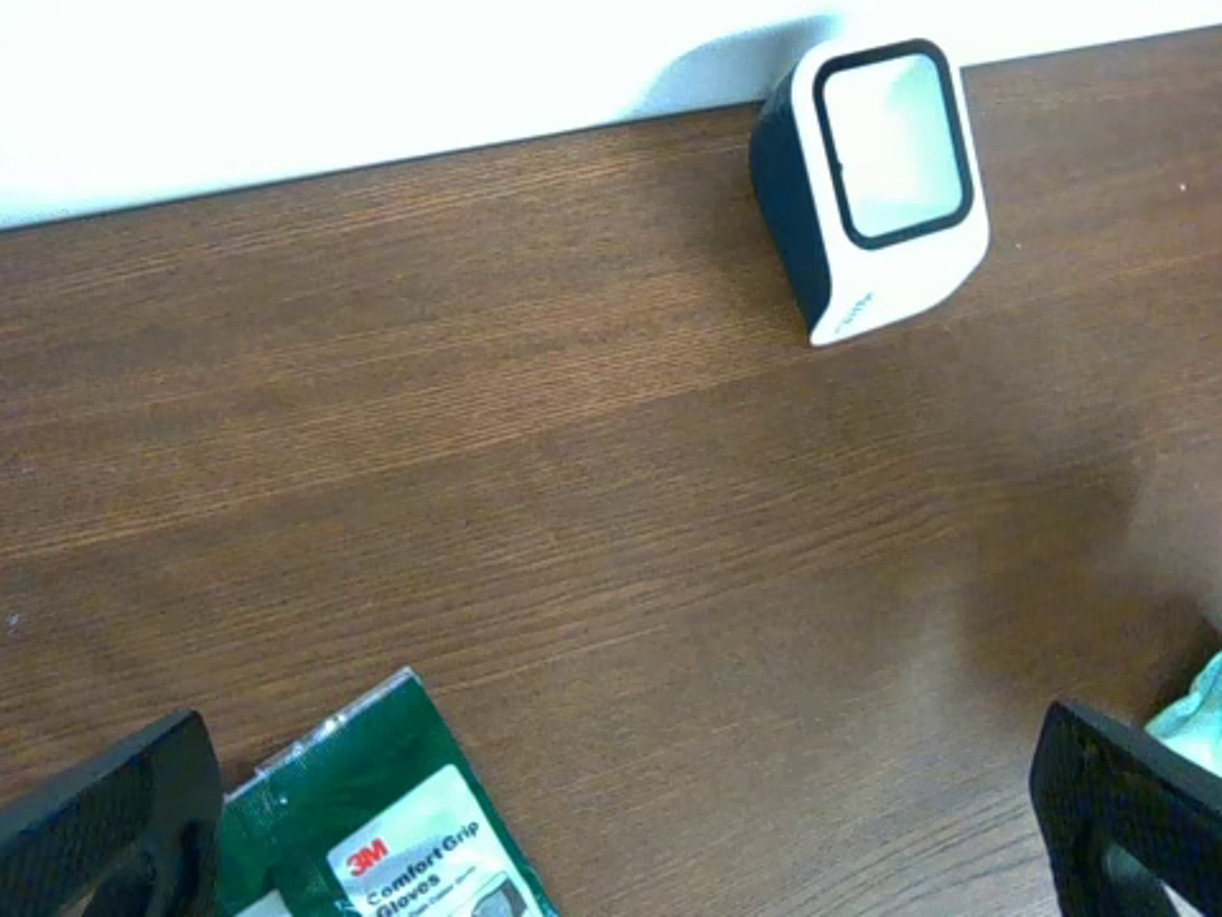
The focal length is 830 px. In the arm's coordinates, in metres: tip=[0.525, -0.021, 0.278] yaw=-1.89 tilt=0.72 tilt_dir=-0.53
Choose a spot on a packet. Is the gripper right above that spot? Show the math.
Packet: pixel (360, 829)
Spot straight below the gripper: (510, 684)
Offset right in the image ~ -0.059 m
Offset up in the image ~ -0.058 m
Image right, in the arm's axes = (cos(yaw), sin(yaw)) = (cos(-1.89), sin(-1.89)) = (-0.314, -0.949)
Image up, in the arm's axes = (-sin(yaw), cos(yaw)) = (0.949, -0.314)
Move = offset right * image right + offset up * image up = -0.059 * (-0.314, -0.949) + (-0.058) * (0.949, -0.314) = (-0.037, 0.074) m
Goal = tip + move = (0.525, -0.021) + (-0.037, 0.074) = (0.488, 0.053) m
Length of the move = sqrt((-0.037)**2 + 0.074**2) = 0.083 m
Lined up (within 0.02 m)? 0.083 >= 0.02, so no
